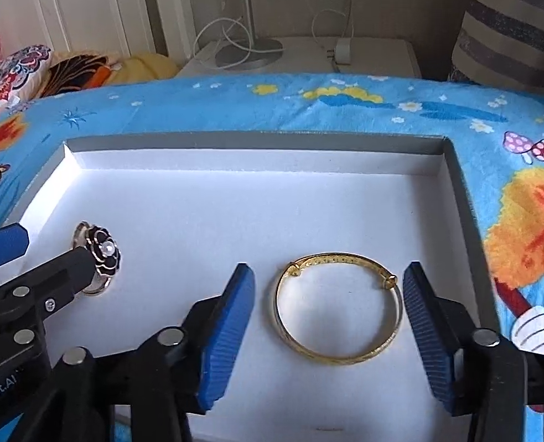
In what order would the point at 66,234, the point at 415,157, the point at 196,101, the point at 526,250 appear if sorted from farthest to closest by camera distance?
the point at 196,101 > the point at 66,234 > the point at 415,157 > the point at 526,250

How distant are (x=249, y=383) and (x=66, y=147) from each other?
23.3 centimetres

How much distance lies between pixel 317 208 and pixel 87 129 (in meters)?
0.244

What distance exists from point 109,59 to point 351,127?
30.70 inches

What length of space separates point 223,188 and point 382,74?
19.25 inches

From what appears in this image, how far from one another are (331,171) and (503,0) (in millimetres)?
415

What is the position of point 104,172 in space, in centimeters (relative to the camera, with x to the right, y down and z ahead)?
(-13.6, -3.5, 24.9)

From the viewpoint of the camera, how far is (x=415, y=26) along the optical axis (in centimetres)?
64.8

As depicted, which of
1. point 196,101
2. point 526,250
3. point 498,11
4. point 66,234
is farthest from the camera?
point 498,11

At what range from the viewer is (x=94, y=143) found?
0.239m

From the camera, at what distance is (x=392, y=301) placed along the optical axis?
15.5cm

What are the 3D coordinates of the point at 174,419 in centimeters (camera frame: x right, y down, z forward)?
(-2.1, 4.0, 5.9)

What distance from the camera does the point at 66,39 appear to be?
0.804 metres

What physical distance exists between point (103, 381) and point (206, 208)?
0.480ft

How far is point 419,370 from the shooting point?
132 millimetres

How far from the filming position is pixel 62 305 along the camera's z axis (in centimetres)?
12.3

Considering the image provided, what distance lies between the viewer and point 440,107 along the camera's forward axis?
0.825 feet

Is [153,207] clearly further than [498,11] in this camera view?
No

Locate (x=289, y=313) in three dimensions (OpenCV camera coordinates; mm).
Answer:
(8, 45, 162)

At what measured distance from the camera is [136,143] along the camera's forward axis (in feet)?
0.762

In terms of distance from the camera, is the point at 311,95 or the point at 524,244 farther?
the point at 311,95

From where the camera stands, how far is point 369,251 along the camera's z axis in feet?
0.575

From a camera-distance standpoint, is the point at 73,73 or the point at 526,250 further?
the point at 73,73
